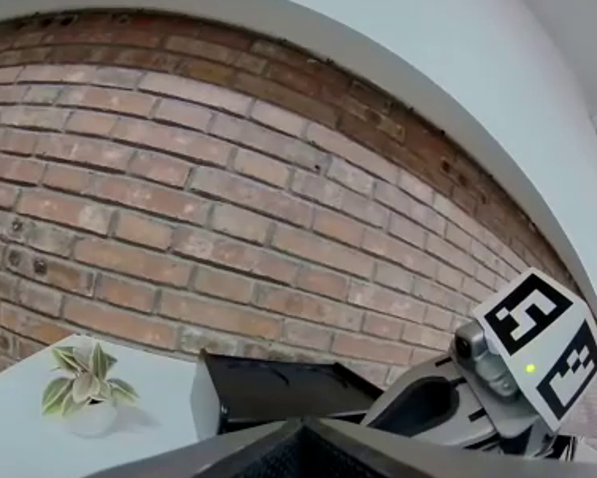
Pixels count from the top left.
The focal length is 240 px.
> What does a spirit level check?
Whether a surface is level or plumb
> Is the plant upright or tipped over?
The plant is standing upright in its pot.
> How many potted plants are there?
There is one potted plant.
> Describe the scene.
A wide-angle view shows a curved-looking brick wall with a pale surface below it. A small leafy plant in a white pot sits at the lower left, next to a black and white box-like object. At the lower right is a grey mechanical device with a white panel carrying black square markers.
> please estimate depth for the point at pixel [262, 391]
0.230m.
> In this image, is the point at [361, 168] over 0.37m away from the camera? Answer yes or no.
yes
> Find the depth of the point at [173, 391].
0.272m or so.
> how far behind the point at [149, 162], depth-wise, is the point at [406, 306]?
Estimated 0.125m.
